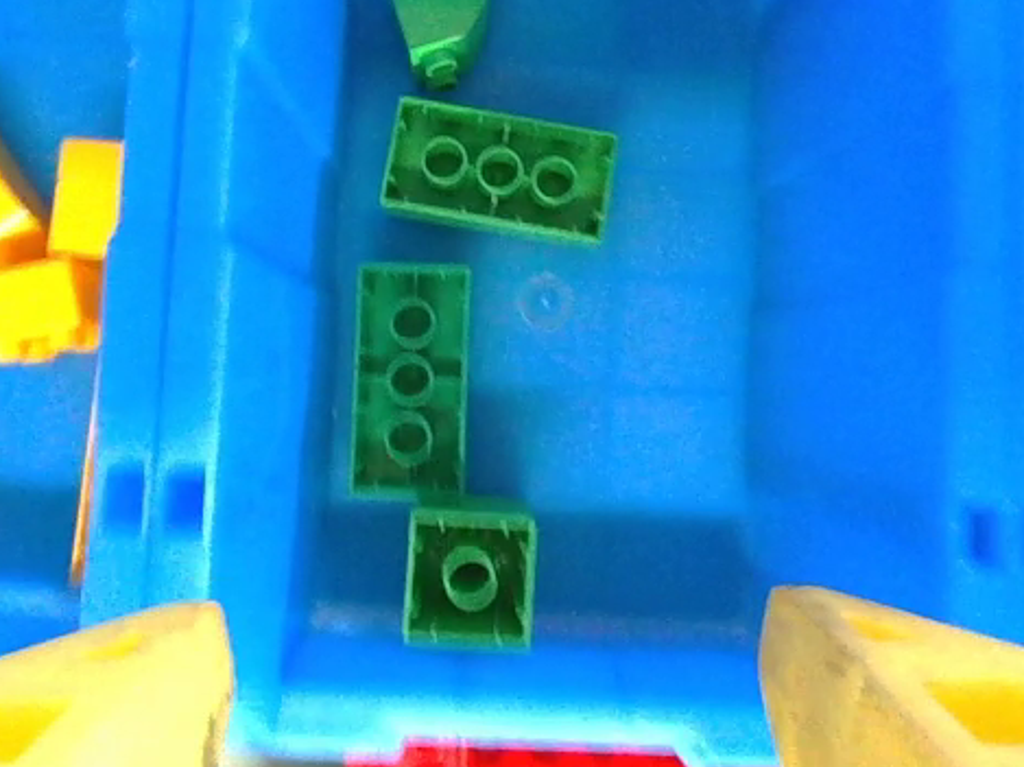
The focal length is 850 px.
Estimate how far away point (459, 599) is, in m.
0.212
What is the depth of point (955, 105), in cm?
15.7
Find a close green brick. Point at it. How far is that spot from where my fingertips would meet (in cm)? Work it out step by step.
Where the fingertips would meet: at (495, 636), depth ~ 9.3 cm
Close green brick: at (470, 558), depth ~ 21.3 cm
Forward = object depth - fingertip depth = 21.3 - 9.3 = 12.0 cm
Right of the fingertips ~ -0.4 cm
Down from the fingertips ~ 2.7 cm
Total distance = sqrt(forward**2 + right**2 + down**2) = sqrt(12.0**2 + (-0.4)**2 + 2.7**2) = 12.3 cm
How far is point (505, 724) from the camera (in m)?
0.199
